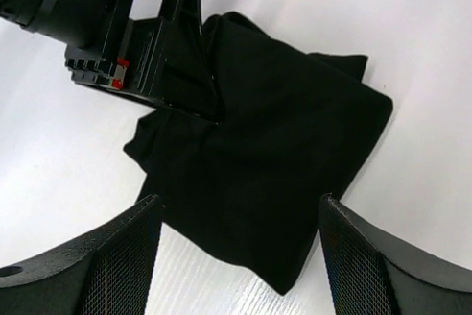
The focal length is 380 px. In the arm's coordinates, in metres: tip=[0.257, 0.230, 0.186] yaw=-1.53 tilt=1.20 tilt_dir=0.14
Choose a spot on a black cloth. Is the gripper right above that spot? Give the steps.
Black cloth: at (241, 183)
Going straight down, the gripper lands at: (294, 237)
Gap right in the picture ≈ -0.042 m
Gap up in the picture ≈ 0.045 m
Picture right, in the arm's axes = (cos(yaw), sin(yaw)) = (cos(-1.53), sin(-1.53)) = (0.041, -0.999)
Picture up, in the arm's axes = (-sin(yaw), cos(yaw)) = (0.999, 0.041)
Move = gap right × picture right + gap up × picture up = -0.042 × (0.041, -0.999) + 0.045 × (0.999, 0.041) = (0.043, 0.044) m
New position = tip + move = (0.257, 0.230) + (0.043, 0.044) = (0.300, 0.274) m
Length of the move = √(0.043² + 0.044²) = 0.062 m
Lined up (within 0.02 m)? 0.062 ≥ 0.02, so no
